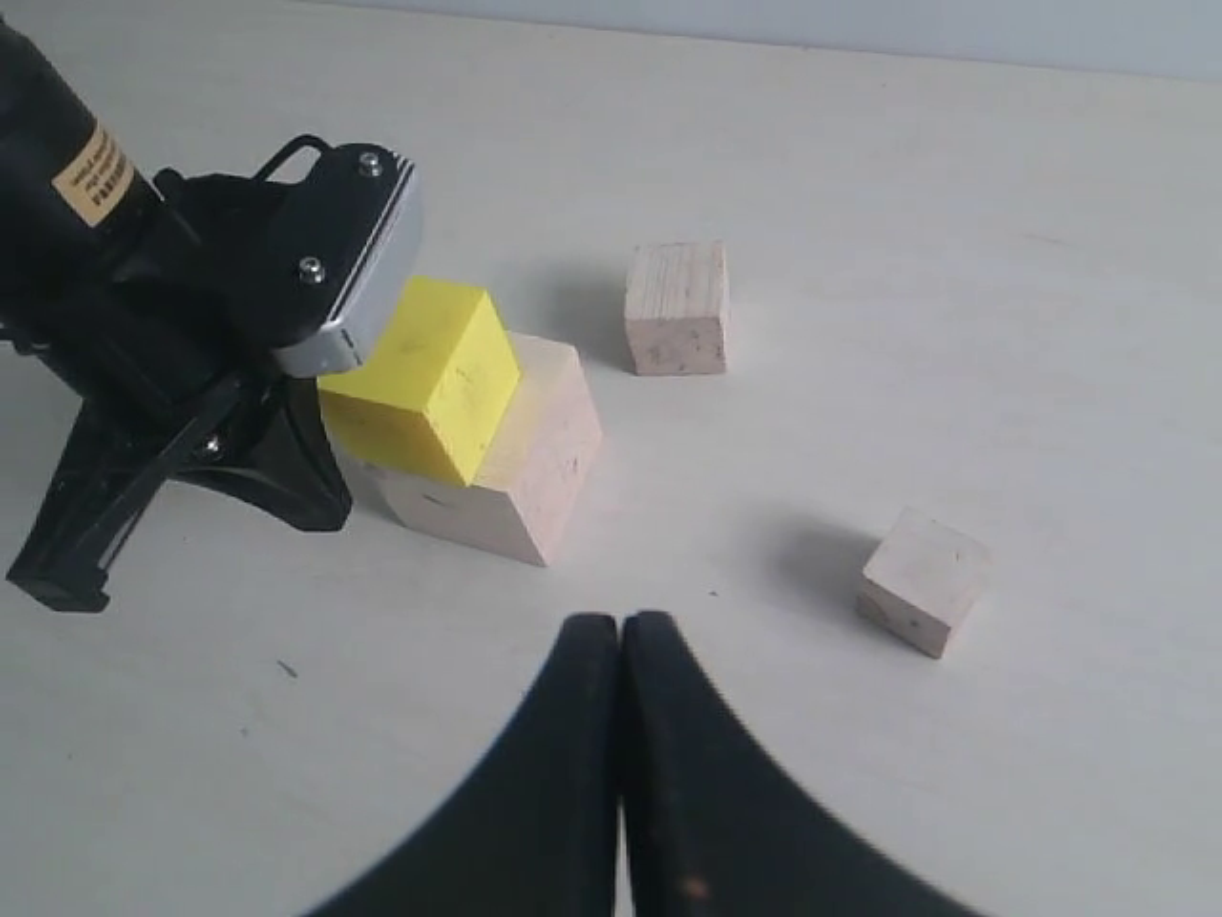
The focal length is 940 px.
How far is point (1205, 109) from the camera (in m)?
0.545
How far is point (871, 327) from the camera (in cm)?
50.2
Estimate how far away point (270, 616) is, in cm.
46.9
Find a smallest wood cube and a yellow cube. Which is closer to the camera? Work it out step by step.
Smallest wood cube: at (676, 306), depth ≈ 46.8 cm
Yellow cube: at (422, 409), depth ≈ 35.0 cm
Comparison: 35.0 < 46.8
Closer: yellow cube
